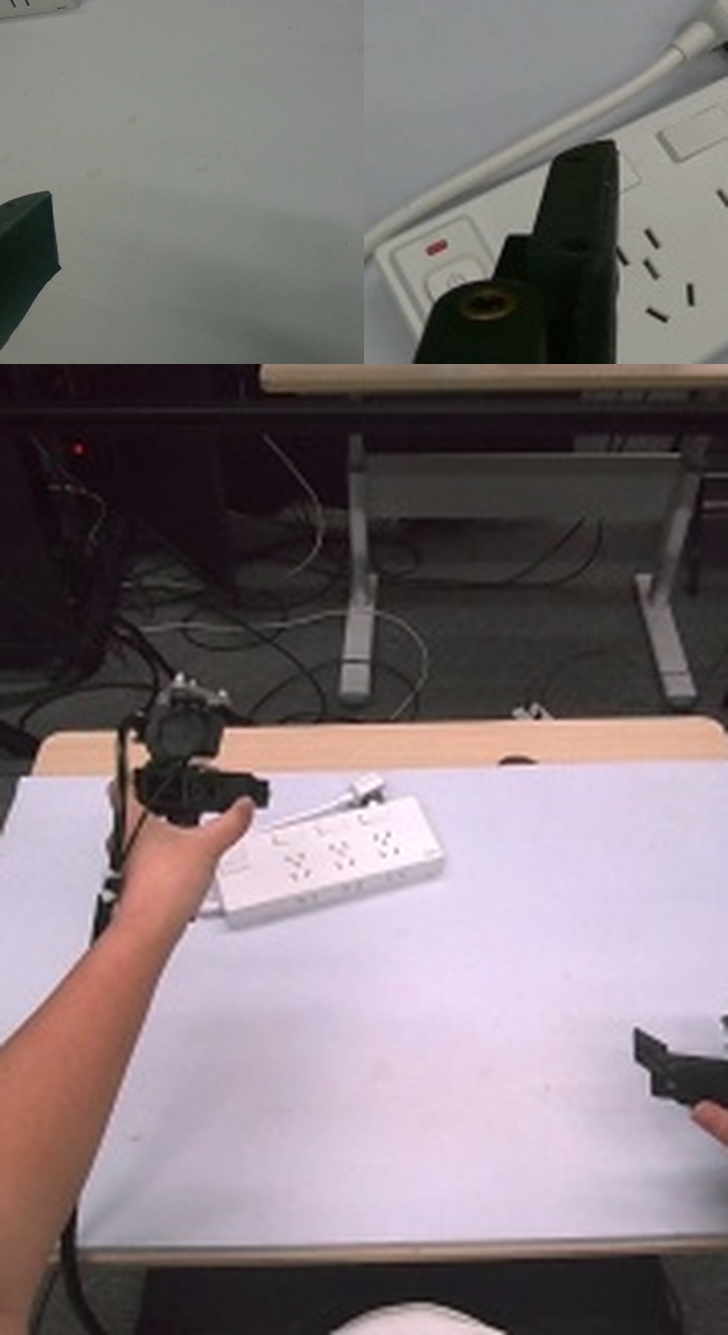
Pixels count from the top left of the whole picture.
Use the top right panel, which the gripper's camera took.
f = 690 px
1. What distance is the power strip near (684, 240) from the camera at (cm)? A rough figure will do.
23
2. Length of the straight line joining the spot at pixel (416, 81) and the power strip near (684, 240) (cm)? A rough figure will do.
13
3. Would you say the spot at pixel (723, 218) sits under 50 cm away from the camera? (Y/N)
Y
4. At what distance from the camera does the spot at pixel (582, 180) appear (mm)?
101
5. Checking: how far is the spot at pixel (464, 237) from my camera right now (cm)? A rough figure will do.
23
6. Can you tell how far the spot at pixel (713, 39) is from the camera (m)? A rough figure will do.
0.28
